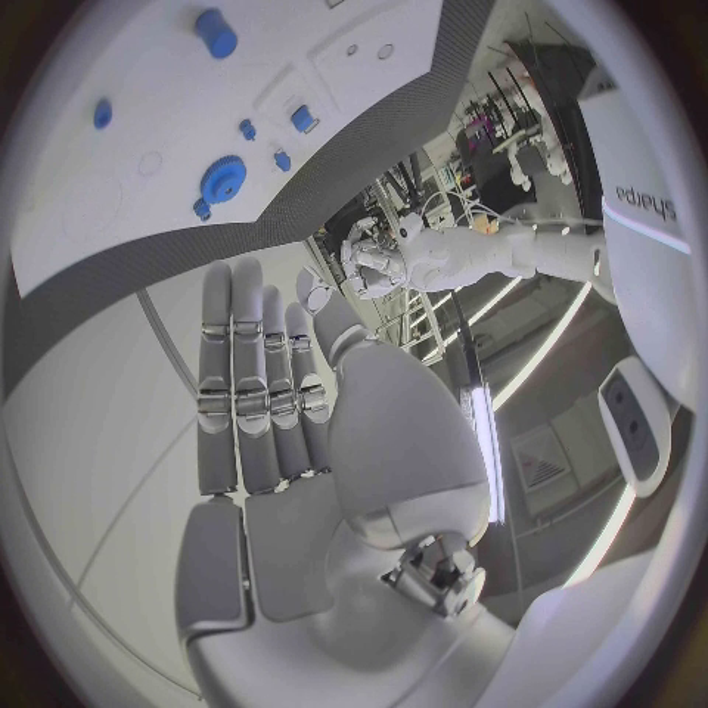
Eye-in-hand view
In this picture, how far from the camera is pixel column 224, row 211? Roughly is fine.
About 26 centimeters.
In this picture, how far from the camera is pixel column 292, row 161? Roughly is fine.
About 27 centimeters.
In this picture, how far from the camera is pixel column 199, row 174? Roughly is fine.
About 16 centimeters.
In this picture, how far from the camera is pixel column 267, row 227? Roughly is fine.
About 45 centimeters.
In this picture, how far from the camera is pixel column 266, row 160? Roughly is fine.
About 23 centimeters.
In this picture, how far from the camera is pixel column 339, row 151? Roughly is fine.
About 33 centimeters.
